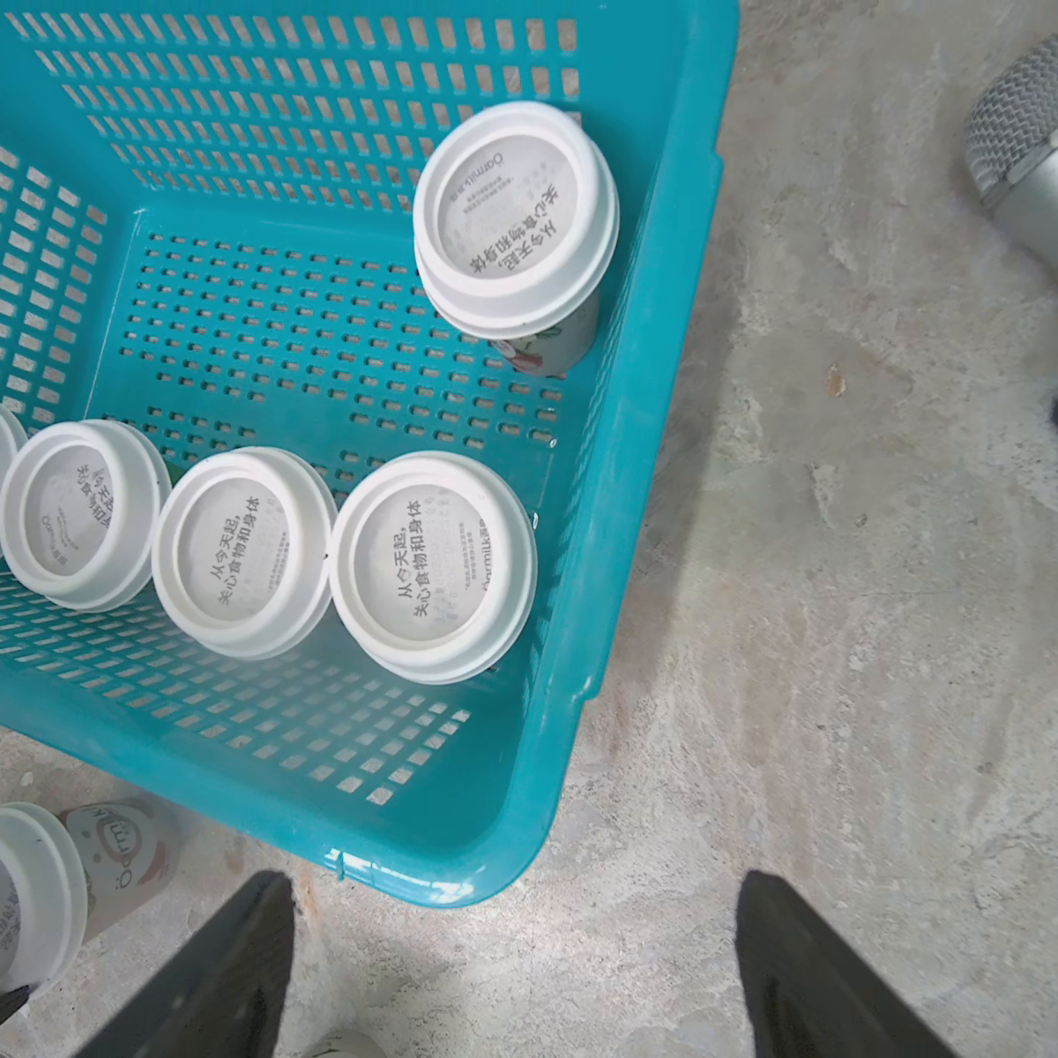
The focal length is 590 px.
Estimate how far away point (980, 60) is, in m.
0.24
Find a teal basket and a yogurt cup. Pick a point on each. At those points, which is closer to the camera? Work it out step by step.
Teal basket: pixel (108, 226), depth ~ 33.3 cm
Yogurt cup: pixel (518, 211), depth ~ 21.1 cm
Depths: 21.1 < 33.3
Answer: yogurt cup
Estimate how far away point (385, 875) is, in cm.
16.2
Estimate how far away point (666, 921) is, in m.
0.24
